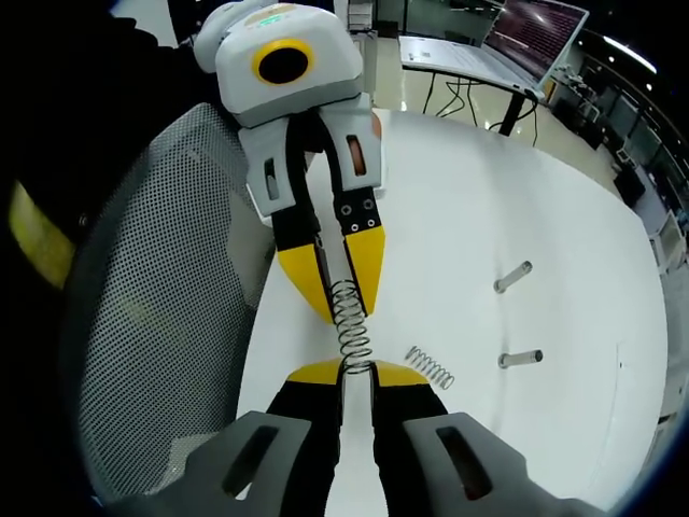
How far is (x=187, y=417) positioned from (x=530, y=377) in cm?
36.8

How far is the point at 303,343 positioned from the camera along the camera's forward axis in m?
0.21

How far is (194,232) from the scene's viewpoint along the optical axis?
0.17m

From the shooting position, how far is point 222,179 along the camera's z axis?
19.6 cm

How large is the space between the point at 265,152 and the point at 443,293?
205 mm

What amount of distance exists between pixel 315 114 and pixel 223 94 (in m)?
0.06

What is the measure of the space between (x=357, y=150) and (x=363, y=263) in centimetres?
6.5

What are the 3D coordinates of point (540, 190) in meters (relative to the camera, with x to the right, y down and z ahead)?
(0.346, -0.135, 0.298)

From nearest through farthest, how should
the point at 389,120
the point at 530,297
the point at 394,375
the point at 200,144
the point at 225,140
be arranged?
the point at 394,375 → the point at 200,144 → the point at 225,140 → the point at 530,297 → the point at 389,120

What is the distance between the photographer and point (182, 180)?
156 millimetres

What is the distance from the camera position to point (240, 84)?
7.5 centimetres

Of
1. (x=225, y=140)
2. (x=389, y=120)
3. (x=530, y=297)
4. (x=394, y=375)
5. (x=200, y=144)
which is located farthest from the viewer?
(x=389, y=120)

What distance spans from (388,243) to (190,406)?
280 mm

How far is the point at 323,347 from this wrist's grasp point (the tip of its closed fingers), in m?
0.09

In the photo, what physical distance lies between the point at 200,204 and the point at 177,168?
4.4cm

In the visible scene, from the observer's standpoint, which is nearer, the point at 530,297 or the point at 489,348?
the point at 489,348

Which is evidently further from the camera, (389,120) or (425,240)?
(389,120)

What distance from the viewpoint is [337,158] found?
0.12 m

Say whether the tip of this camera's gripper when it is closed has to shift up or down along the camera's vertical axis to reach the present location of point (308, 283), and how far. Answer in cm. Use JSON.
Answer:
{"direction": "up", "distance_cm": 5.1}

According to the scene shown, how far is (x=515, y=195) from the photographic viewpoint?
0.943ft

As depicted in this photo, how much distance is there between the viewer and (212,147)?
174mm

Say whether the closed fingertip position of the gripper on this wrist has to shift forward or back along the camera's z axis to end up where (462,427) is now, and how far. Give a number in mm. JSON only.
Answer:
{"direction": "back", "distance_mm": 77}

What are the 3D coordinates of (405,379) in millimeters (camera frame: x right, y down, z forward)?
(23, 50, 88)

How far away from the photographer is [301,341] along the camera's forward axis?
20.7 centimetres

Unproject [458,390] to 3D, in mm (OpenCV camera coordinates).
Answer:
(102, 123, 180)

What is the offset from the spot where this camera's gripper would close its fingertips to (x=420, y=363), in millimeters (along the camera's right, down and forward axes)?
(60, 32, 69)

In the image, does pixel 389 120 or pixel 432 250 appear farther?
pixel 389 120
